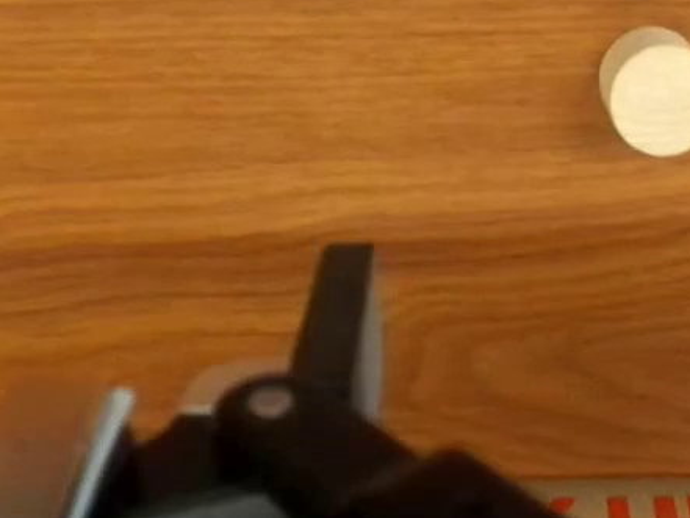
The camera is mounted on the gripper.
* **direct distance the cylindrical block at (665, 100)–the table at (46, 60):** 0.18 metres
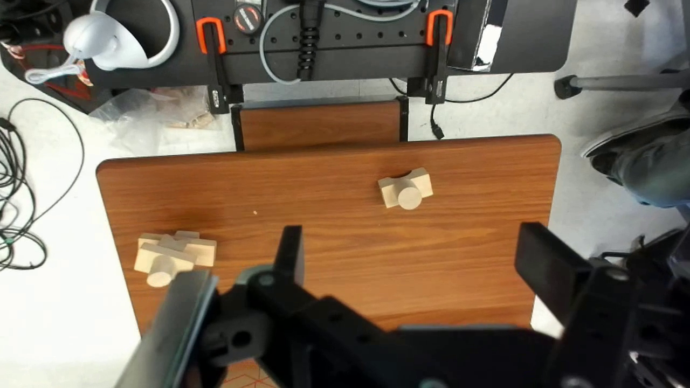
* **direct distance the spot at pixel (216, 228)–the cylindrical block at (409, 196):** 0.26 metres
